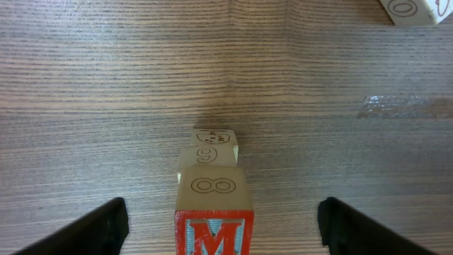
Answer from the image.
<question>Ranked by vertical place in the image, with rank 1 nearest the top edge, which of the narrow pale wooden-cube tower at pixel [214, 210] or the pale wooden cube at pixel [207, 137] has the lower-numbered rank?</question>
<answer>the pale wooden cube</answer>
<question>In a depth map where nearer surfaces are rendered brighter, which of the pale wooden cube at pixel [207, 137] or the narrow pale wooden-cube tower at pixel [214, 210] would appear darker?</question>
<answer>the pale wooden cube</answer>
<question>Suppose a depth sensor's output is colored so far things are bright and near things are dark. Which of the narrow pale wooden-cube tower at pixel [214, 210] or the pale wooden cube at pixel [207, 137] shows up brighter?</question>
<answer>the pale wooden cube</answer>
